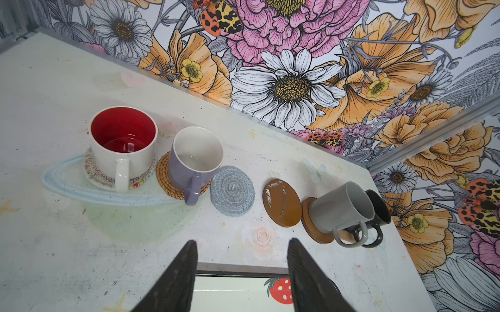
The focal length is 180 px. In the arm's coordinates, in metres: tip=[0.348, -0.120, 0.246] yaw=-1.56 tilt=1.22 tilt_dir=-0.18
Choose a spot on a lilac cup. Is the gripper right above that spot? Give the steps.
Lilac cup: at (197, 141)
Spot straight below the gripper: (166, 289)
Offset right in the image ≈ -0.011 m (as if seen from straight overhead; perspective puts the point's pixel right of the landing spot)
Offset up in the image ≈ 0.210 m
Image right, in the arm's axes = (cos(yaw), sin(yaw)) = (cos(-1.56), sin(-1.56)) = (0.011, -1.000)
Image up, in the arm's axes = (-sin(yaw), cos(yaw)) = (1.000, 0.011)
Move = offset right × image right + offset up × image up = -0.011 × (0.011, -1.000) + 0.210 × (1.000, 0.011) = (0.210, 0.013) m
Goal = tip + move = (0.348, -0.120) + (0.210, 0.013) = (0.558, -0.107) m
Length of the move = √(0.210² + 0.013²) = 0.210 m
Lined up (within 0.02 m)? 0.210 ≥ 0.02, so no
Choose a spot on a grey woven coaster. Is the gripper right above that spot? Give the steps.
Grey woven coaster: at (231, 186)
Spot straight below the gripper: (166, 289)
Offset right in the image ≈ 0.090 m
Offset up in the image ≈ 0.173 m
Image right, in the arm's axes = (cos(yaw), sin(yaw)) = (cos(-1.56), sin(-1.56)) = (0.011, -1.000)
Image up, in the arm's axes = (-sin(yaw), cos(yaw)) = (1.000, 0.011)
Move = offset right × image right + offset up × image up = 0.090 × (0.011, -1.000) + 0.173 × (1.000, 0.011) = (0.174, -0.088) m
Goal = tip + move = (0.348, -0.120) + (0.174, -0.088) = (0.522, -0.208) m
Length of the move = √(0.174² + (-0.088)²) = 0.195 m
Lined up (within 0.02 m)? 0.195 ≥ 0.02, so no
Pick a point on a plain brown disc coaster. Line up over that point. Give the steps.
Plain brown disc coaster: at (280, 198)
Spot straight below the gripper: (166, 289)
Offset right in the image ≈ 0.217 m
Offset up in the image ≈ 0.170 m
Image right, in the arm's axes = (cos(yaw), sin(yaw)) = (cos(-1.56), sin(-1.56)) = (0.011, -1.000)
Image up, in the arm's axes = (-sin(yaw), cos(yaw)) = (1.000, 0.011)
Move = offset right × image right + offset up × image up = 0.217 × (0.011, -1.000) + 0.170 × (1.000, 0.011) = (0.172, -0.215) m
Goal = tip + move = (0.348, -0.120) + (0.172, -0.215) = (0.520, -0.335) m
Length of the move = √(0.172² + (-0.215)²) = 0.275 m
Already lined up (within 0.02 m)? 0.275 ≥ 0.02, so no
